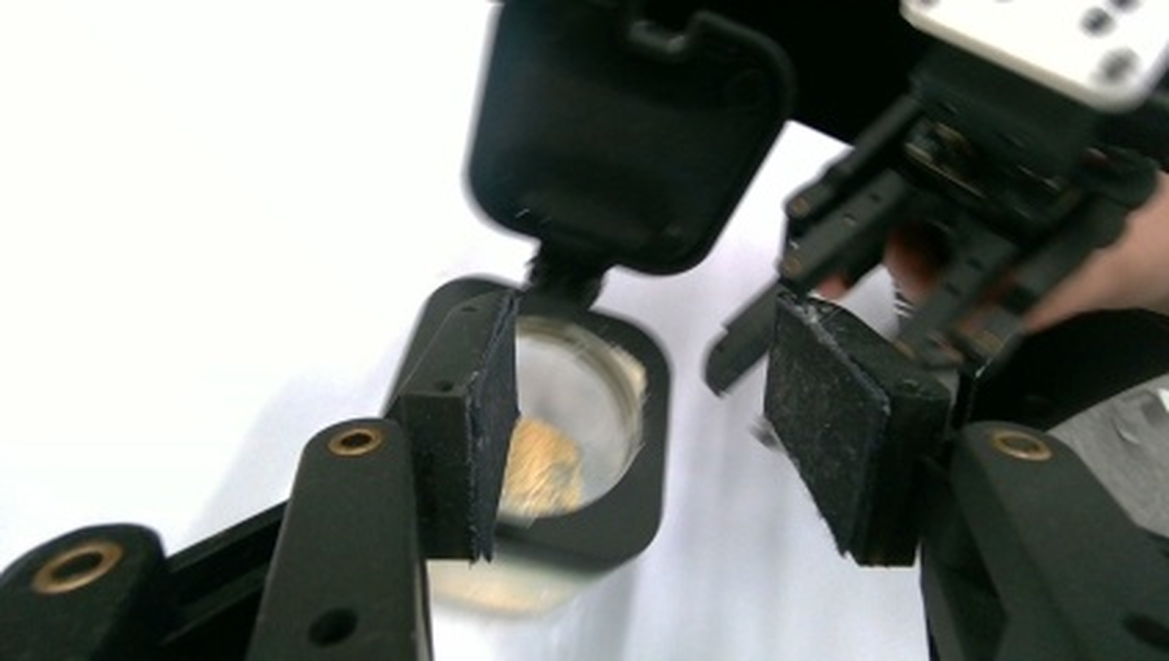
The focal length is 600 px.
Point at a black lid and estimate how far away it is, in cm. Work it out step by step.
Location: (635, 111)
Edges: (480, 105), (759, 161)
Apparent size = sqrt((759 - 480)**2 + (161 - 105)**2) = 285 px
Actual size ~ 7.1 cm
Depth = focal length * actual size / apparent size = 600 * 7.1 / 285 = 14.9 cm
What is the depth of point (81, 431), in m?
0.198
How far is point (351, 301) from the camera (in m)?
0.252
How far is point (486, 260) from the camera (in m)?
0.284
